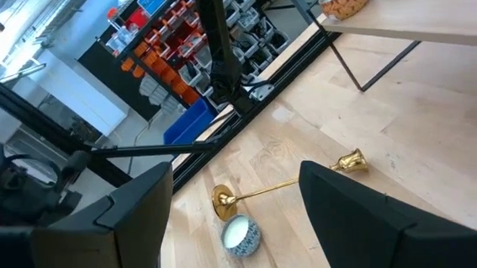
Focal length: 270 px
### To bring the pale round candle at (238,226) to the gold candle stick holder at (352,162), is the motion to the right or to the left in the image?
right

### To get to the gold candle stick holder at (352,162), what vertical direction in the photo does the pale round candle need to move in?
up

### gripper goes 30 centimetres forward, fingertips past the gold candle stick holder at (352,162)?
yes

